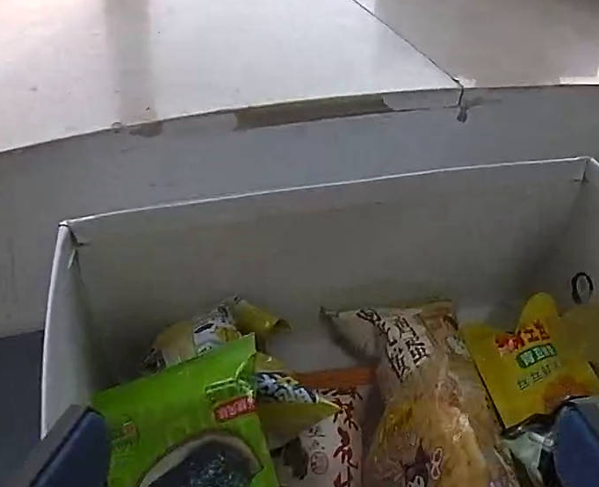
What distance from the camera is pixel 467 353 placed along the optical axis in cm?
27.0

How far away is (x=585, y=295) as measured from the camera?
0.975ft

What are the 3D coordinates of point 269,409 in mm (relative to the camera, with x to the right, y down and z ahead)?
(-13, 65, 207)

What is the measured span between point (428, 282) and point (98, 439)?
22.8 centimetres

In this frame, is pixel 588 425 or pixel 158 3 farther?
pixel 158 3

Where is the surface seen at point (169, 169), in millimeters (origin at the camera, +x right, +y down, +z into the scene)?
(-69, -39, 279)

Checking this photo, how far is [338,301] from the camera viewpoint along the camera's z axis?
0.287 metres

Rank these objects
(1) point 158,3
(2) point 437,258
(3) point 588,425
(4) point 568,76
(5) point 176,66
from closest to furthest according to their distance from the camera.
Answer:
1. (3) point 588,425
2. (2) point 437,258
3. (5) point 176,66
4. (4) point 568,76
5. (1) point 158,3

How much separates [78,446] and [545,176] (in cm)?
26.5

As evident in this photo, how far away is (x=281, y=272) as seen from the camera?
0.263m

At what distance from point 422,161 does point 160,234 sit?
17.8 centimetres

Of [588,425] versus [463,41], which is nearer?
[588,425]

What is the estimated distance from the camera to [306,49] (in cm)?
34.2

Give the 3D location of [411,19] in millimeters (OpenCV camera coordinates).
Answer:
(88, -182, 405)

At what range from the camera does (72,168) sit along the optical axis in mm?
260

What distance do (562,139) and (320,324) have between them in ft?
0.762

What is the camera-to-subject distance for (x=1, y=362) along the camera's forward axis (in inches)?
11.78

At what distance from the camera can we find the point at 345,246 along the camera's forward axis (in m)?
0.265

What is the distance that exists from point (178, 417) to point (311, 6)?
341 mm

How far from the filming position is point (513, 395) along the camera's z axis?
254 millimetres

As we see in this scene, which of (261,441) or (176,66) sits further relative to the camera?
(176,66)

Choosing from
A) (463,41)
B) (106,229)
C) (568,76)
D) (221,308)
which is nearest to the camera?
(106,229)

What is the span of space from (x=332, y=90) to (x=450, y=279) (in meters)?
0.127
